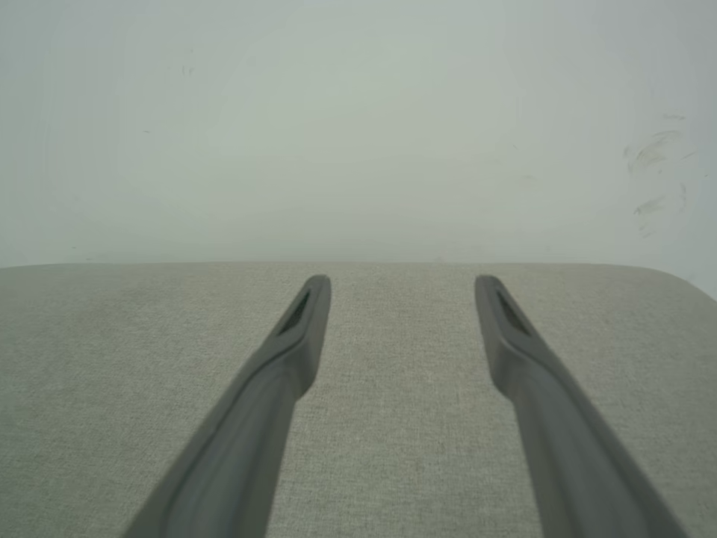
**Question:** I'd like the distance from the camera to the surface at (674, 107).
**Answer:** about 18.8in

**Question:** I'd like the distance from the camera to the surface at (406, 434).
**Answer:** about 10.0in

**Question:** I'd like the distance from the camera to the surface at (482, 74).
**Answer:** about 20.2in

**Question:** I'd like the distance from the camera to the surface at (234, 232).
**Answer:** about 28.5in

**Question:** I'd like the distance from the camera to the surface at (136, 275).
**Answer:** about 20.8in

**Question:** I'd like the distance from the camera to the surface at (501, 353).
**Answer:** about 3.1in

